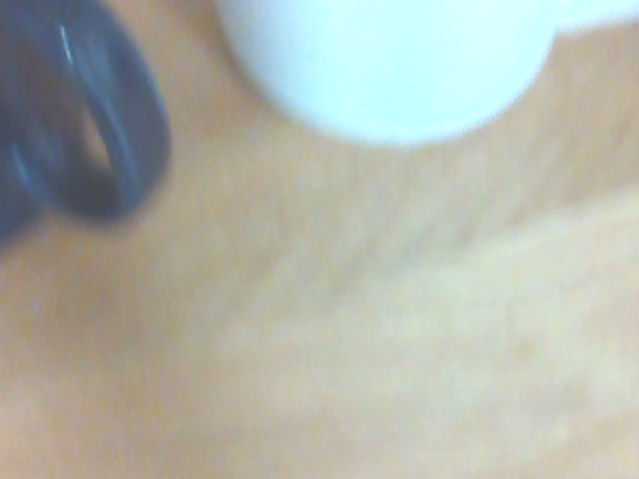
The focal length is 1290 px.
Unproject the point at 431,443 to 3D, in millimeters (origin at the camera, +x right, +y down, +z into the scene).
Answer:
(25, 45, 283)

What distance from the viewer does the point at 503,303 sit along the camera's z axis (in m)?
0.303

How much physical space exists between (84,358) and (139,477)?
0.107 ft

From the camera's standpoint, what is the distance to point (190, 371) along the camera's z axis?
0.967 ft

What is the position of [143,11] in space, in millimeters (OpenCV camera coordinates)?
(-49, -64, 369)

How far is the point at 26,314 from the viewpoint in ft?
0.996

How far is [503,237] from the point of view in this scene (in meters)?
0.313

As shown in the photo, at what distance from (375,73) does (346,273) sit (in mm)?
51

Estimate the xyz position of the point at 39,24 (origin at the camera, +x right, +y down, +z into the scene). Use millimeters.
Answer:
(-53, -41, 254)

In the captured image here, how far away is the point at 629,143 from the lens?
1.078 ft

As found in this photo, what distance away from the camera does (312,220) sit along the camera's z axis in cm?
31.7

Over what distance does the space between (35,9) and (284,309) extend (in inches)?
3.54

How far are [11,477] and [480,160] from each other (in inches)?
5.40

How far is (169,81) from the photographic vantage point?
0.354 metres

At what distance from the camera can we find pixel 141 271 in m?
0.311

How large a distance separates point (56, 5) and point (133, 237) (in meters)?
0.081

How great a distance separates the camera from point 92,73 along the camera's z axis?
255mm

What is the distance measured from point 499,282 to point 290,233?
0.171 ft
